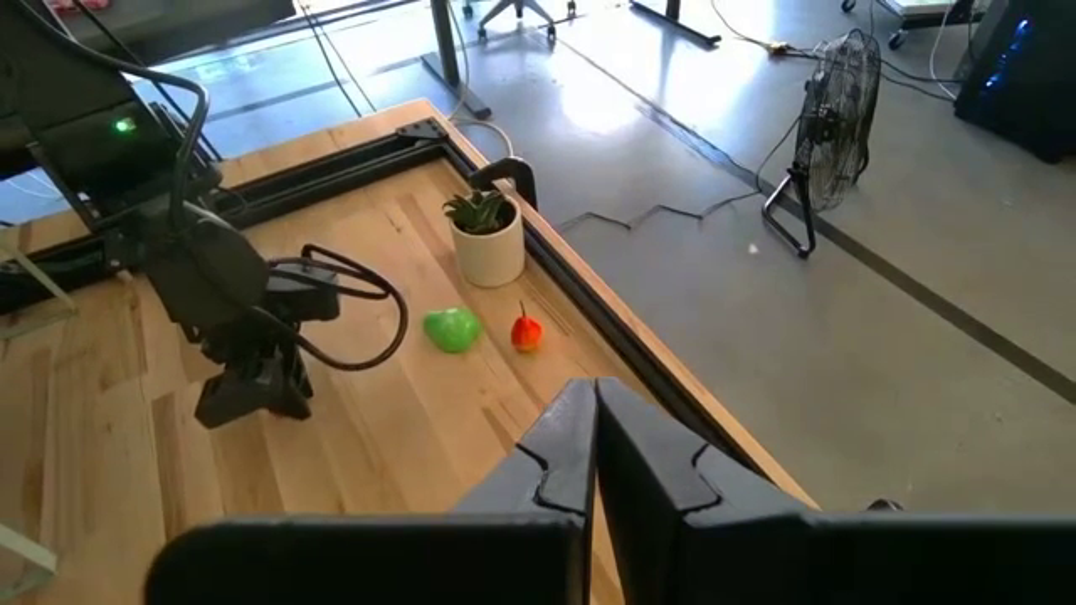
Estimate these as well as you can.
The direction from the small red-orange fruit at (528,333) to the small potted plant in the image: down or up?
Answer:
Up.
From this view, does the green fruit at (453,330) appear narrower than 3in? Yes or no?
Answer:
Yes.
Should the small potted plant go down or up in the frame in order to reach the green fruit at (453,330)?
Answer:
Down.
